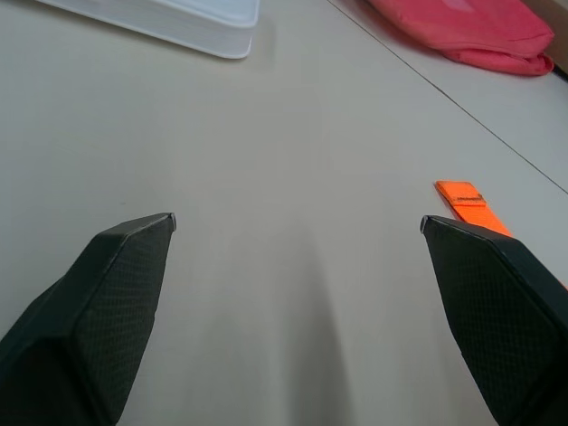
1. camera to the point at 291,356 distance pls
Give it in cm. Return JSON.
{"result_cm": 11.4}
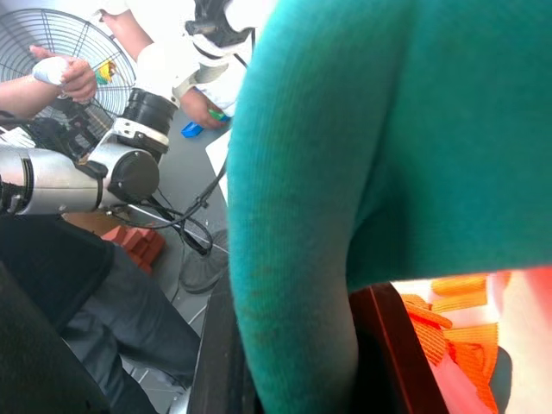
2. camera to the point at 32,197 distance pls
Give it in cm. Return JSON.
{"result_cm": 33.1}
